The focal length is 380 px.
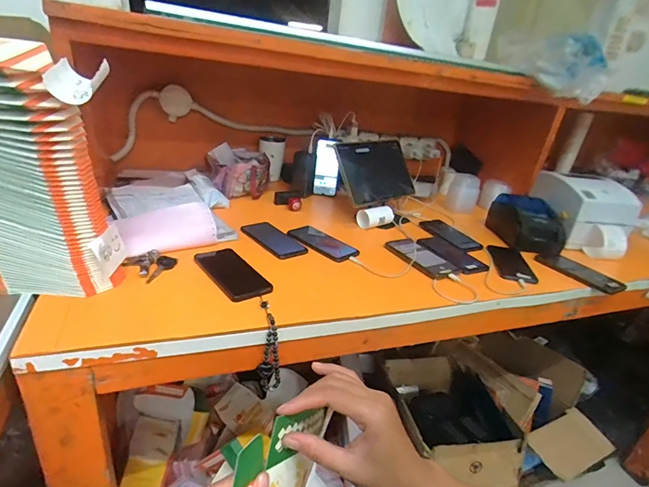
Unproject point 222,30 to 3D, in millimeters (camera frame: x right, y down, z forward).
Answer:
(-181, -379, 678)

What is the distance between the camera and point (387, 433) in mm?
298

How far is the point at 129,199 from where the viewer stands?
0.879m

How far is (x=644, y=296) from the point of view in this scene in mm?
918

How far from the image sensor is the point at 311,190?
45.91 inches

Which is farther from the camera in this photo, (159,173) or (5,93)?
(159,173)

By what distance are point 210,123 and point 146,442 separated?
86.7 cm

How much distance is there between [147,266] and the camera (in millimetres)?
669

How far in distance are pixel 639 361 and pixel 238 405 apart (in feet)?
4.829

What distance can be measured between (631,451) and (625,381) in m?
0.249

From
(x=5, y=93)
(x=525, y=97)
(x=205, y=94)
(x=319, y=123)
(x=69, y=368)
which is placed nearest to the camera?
(x=5, y=93)

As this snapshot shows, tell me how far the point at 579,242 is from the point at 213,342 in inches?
36.89

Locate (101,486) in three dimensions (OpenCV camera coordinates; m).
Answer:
(-0.340, 0.370, 0.581)

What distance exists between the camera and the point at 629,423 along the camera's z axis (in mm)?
1464

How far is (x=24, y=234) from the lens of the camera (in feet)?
1.689

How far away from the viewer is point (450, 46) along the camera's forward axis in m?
1.329

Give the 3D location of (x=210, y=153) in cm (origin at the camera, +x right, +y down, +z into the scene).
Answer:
(-30.9, -24.6, 103.9)

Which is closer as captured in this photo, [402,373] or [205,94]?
[402,373]

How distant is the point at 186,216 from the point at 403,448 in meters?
0.587

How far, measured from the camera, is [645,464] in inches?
51.23

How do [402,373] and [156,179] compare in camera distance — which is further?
[402,373]

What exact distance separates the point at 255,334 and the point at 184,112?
77.0 centimetres

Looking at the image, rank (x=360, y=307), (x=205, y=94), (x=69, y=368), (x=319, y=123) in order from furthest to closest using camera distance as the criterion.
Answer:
(x=205, y=94) > (x=319, y=123) > (x=360, y=307) > (x=69, y=368)
